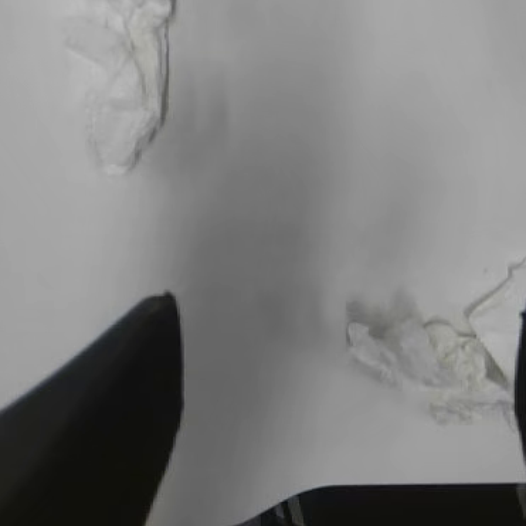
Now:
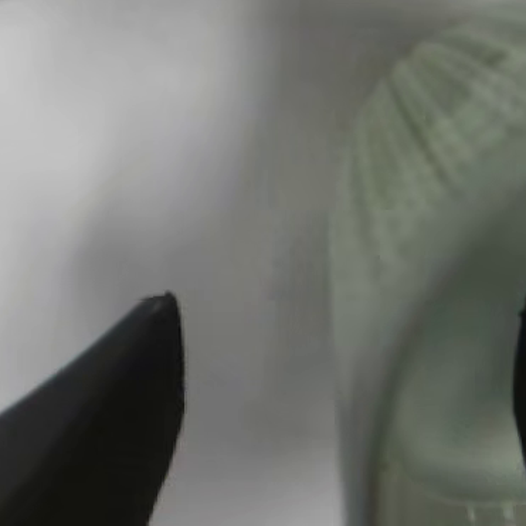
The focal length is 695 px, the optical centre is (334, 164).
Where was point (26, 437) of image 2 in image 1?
on the gripper
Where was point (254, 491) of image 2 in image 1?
[524, 88]
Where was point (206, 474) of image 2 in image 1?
[497, 78]
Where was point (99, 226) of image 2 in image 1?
out of view
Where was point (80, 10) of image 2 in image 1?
out of view
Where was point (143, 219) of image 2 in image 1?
out of view
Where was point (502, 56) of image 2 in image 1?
out of view
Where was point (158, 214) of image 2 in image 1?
out of view
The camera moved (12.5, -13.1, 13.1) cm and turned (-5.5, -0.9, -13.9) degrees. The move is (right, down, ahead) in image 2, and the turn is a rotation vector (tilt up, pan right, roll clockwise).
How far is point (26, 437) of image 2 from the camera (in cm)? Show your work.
Match in image 1: it moves with the camera, so can't triangulate
Estimated depth ~ 7.6 cm
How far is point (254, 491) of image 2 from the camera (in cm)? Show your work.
Match in image 1: (524, 88)
Lens distortion: small
Corrected for the turn = (524, 88) rotated by (5.5, 0.9, 13.9) degrees = (559, 70)
Disparity in y = 70 - 491 = -421 px
Pixels from centre = 70 - 164 = -94 px
Depth = (focal length * move down - pixels from centre * move ahead) / disparity = (695 * (-13.1) - (-94) * 13.1) / (-421) = (-9104.5 - (-1231.4)) / (-421) = -7873.1 / (-421) = 18.7 cm
